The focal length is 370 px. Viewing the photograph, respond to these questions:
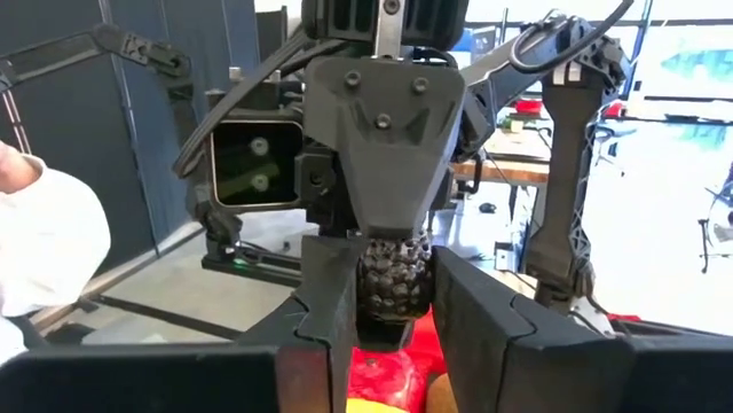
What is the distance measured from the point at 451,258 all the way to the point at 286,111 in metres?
0.113

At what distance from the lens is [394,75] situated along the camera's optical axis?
0.129 metres

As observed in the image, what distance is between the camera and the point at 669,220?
3.148 meters

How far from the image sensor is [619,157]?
4.110 metres

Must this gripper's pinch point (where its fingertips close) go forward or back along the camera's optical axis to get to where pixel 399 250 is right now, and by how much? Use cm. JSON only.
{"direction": "back", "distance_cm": 1.8}

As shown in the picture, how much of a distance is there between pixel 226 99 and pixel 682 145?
4827mm

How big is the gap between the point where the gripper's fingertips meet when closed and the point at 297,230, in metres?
2.853

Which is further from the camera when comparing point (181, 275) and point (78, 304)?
point (181, 275)

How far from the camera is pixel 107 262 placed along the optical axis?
2238 millimetres

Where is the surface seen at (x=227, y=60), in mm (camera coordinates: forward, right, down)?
(2981, -1099, -1159)

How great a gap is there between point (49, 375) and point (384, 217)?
0.066 meters

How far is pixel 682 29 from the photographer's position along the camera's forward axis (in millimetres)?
3622

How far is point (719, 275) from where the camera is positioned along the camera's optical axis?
2.344 metres

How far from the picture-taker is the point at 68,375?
0.034 meters

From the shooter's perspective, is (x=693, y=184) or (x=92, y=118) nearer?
(x=92, y=118)

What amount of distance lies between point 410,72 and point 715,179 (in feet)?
16.671

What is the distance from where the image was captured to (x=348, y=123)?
0.118 m

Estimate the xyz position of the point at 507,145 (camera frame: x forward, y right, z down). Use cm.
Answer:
(175.4, 67.8, -28.0)

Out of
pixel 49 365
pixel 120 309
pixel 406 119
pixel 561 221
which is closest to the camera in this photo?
pixel 49 365

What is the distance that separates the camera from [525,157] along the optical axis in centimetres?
160.8

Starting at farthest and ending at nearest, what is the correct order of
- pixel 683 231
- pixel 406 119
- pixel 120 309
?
pixel 683 231, pixel 120 309, pixel 406 119

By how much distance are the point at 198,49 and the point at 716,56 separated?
4.640 meters

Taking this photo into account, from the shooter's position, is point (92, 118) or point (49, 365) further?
point (92, 118)

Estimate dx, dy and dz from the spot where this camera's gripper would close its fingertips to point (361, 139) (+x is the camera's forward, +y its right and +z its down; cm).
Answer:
(0.2, -1.1, -3.8)

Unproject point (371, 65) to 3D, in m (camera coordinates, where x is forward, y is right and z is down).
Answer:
(0.129, 0.003, -0.048)

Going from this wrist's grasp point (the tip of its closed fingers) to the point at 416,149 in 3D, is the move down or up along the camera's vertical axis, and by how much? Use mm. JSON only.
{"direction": "up", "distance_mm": 35}

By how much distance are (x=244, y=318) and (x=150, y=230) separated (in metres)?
1.083
